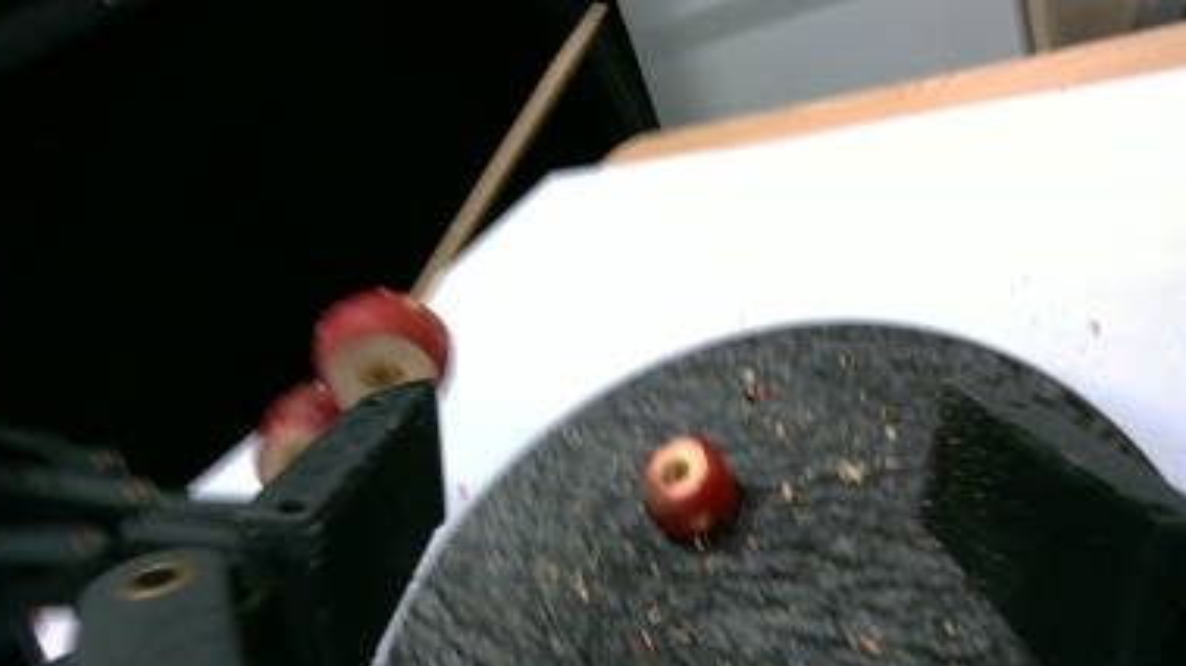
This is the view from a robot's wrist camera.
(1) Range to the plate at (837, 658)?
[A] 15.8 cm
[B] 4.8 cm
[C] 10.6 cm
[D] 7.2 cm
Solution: [A] 15.8 cm
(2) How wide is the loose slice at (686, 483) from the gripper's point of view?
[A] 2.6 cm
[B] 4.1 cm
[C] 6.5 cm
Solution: [A] 2.6 cm
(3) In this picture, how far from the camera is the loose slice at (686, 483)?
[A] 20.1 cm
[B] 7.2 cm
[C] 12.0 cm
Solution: [A] 20.1 cm
